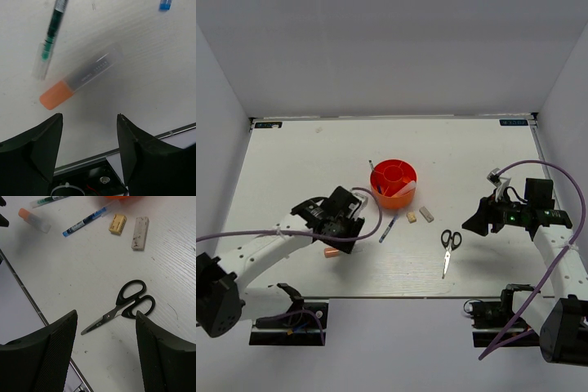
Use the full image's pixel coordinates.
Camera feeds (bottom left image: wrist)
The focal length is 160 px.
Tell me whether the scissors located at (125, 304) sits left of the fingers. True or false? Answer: False
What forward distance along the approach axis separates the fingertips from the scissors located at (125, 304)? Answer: About 8 centimetres
